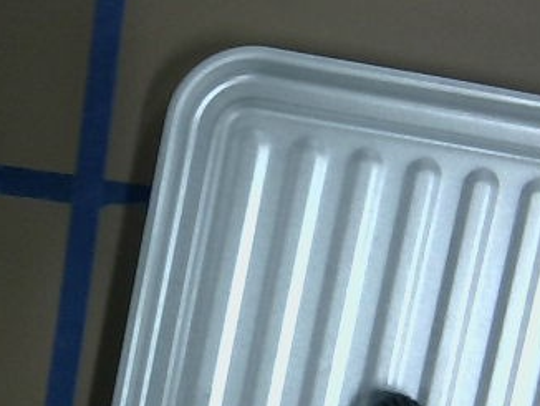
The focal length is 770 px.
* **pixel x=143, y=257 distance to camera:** 10 in
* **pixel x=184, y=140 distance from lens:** 10 in
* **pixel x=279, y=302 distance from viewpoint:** 11 in
